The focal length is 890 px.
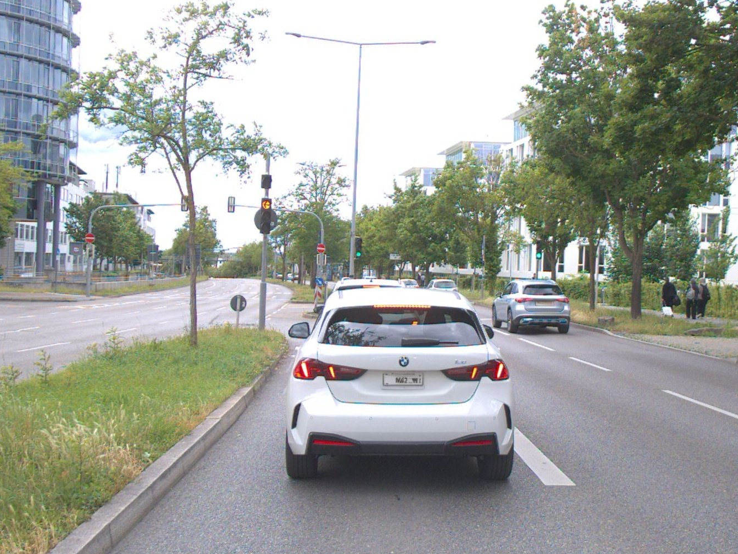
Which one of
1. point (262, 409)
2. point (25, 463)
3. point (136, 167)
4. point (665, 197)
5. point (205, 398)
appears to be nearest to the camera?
point (25, 463)

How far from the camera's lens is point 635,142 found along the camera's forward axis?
19.5m

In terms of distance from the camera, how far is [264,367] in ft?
47.5

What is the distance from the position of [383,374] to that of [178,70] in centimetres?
1061

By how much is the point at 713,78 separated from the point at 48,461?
17434 mm

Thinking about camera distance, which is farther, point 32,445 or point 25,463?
point 32,445

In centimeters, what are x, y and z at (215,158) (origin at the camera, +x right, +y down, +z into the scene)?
(-265, -194, 1549)

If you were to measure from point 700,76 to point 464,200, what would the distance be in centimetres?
4468

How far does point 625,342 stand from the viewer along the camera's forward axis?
2391 centimetres

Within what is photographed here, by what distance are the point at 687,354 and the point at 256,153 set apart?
10530 millimetres

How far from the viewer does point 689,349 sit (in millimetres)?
20776

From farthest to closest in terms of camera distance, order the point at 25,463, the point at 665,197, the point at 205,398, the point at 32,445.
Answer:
the point at 665,197 > the point at 205,398 > the point at 32,445 > the point at 25,463

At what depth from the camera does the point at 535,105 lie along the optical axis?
3379cm

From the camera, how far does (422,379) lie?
6.50 metres

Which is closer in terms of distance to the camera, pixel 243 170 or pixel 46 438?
pixel 46 438

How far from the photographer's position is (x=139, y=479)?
630 cm

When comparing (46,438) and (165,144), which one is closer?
(46,438)

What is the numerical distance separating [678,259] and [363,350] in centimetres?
5736

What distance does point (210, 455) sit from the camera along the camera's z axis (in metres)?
7.94

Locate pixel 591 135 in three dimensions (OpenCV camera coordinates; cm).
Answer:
(813, -492, 3243)

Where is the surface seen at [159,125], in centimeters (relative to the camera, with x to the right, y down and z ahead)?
(-360, -248, 1547)

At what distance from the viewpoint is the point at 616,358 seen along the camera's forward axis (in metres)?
18.8

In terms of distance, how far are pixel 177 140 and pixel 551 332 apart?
15.7 m
